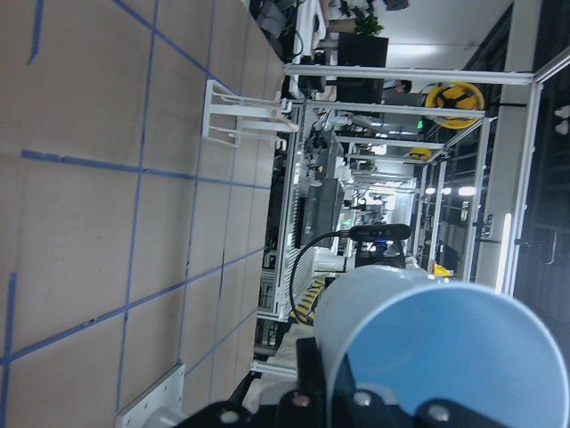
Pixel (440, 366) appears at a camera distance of 18.2 centimetres.
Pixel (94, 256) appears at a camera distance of 62.2 centimetres.
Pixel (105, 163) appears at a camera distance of 62.5 centimetres.
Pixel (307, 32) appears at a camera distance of 229.1 centimetres.
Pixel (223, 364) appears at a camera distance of 131.0 centimetres.
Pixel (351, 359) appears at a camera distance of 19.9 centimetres.
